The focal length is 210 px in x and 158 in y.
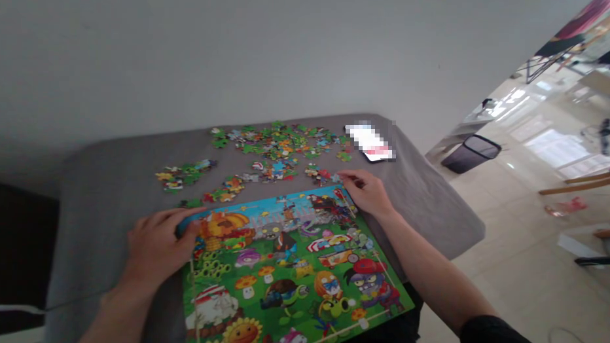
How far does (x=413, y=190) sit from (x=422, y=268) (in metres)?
0.22

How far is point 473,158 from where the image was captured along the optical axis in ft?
3.83

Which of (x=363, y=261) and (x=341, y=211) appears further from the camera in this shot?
(x=341, y=211)

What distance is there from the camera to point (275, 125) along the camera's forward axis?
52.3 cm

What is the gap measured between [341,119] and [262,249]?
0.44m

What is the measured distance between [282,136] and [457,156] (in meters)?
1.25

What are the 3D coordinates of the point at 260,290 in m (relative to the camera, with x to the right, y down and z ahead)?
(-0.062, 0.225, 0.297)

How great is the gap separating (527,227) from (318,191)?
147.4 centimetres

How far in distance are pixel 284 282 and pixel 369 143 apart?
0.41m

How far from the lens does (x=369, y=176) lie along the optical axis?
1.183ft

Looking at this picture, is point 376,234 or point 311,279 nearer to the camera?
point 311,279

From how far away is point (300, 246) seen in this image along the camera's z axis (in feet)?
1.12

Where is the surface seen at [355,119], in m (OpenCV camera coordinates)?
(0.134, -0.185, 0.553)

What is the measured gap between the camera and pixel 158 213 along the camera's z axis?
0.34 metres

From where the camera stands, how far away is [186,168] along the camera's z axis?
43.2 cm

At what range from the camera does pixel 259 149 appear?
47.9 centimetres

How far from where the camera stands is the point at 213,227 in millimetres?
361

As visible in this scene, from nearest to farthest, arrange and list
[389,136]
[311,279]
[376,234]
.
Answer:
1. [311,279]
2. [376,234]
3. [389,136]

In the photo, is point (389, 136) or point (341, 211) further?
point (389, 136)

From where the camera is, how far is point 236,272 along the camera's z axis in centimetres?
31.5

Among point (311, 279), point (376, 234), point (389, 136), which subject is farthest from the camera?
point (389, 136)

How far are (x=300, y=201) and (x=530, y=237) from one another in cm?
150.3

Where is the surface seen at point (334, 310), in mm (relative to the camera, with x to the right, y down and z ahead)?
(42, 263, 279)
